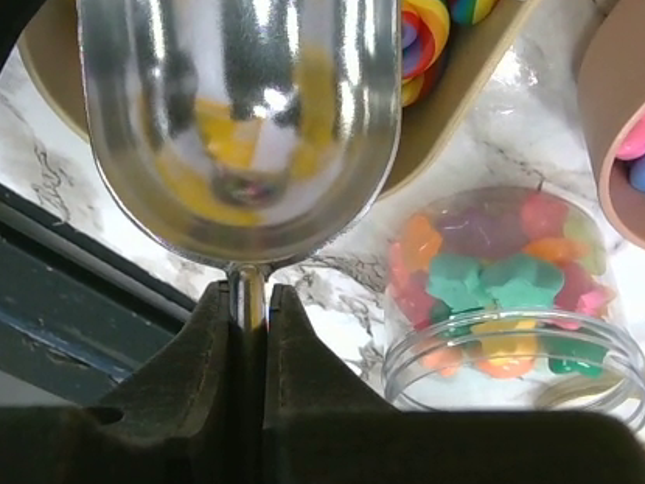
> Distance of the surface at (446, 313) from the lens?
approx. 21.6 cm
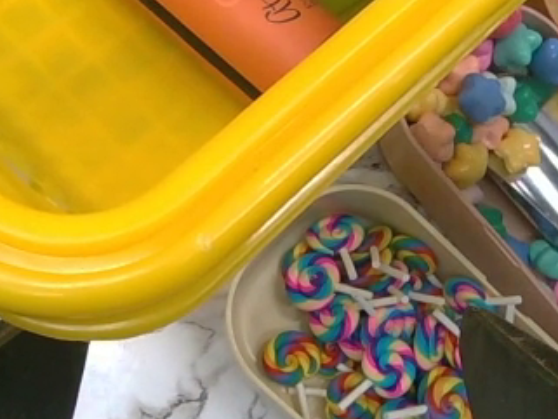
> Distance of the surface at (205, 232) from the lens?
approx. 8.2 cm
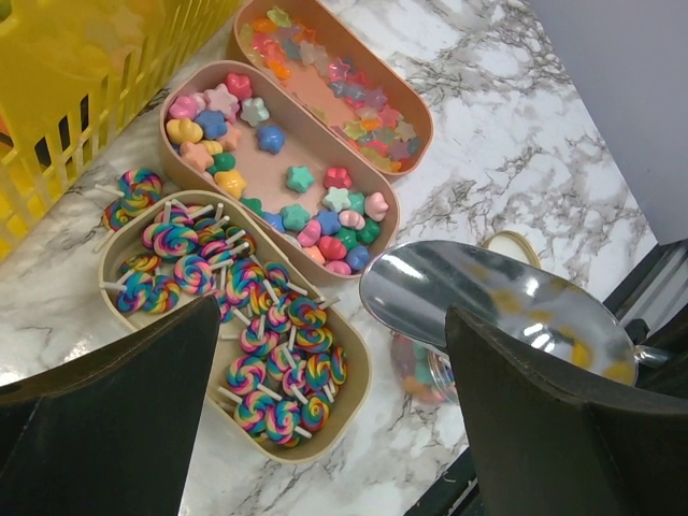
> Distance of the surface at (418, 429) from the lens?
approx. 35.7 cm
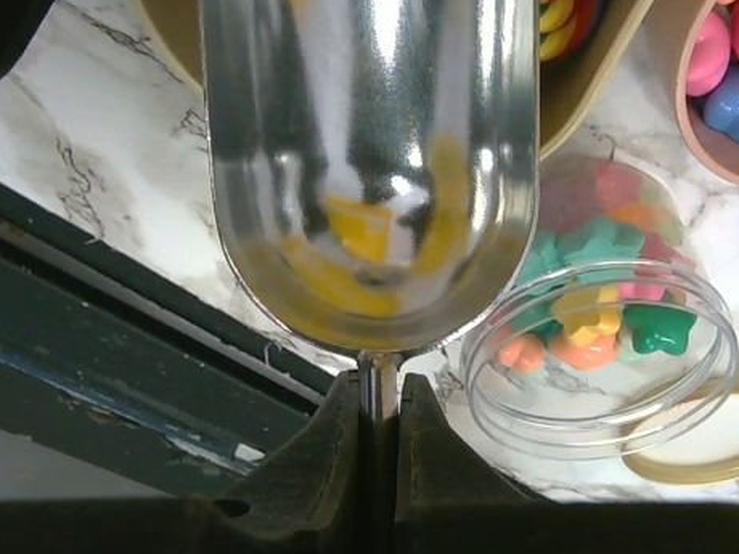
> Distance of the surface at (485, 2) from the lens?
approx. 10.1 cm
